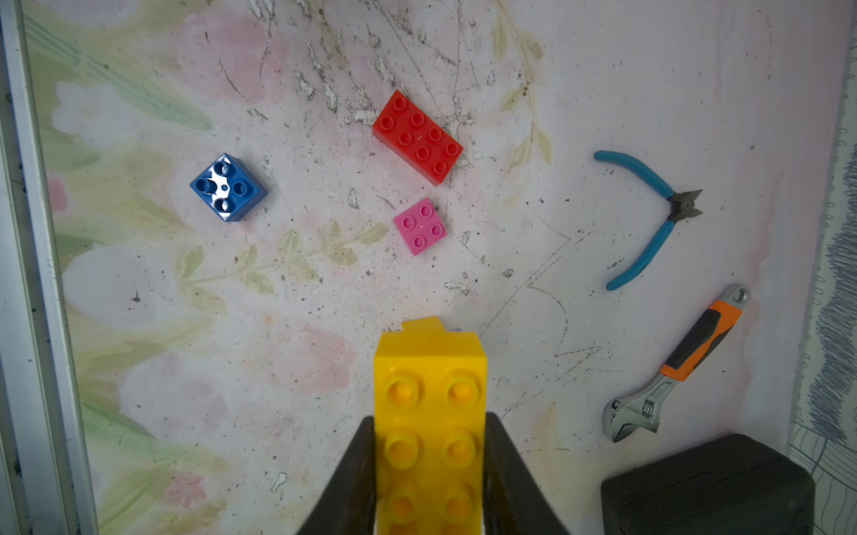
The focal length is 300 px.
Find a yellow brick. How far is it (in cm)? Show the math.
Location: (430, 363)
Edges: (375, 425), (484, 425)
Size in pixels = 484 - 375 = 109 px
True size: about 3.1 cm
Depth = focal length * true size / size in pixels = 300 * 3.1 / 109 = 8.5 cm
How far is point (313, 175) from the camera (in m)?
0.231
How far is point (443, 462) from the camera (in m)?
0.084
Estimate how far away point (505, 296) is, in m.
0.271
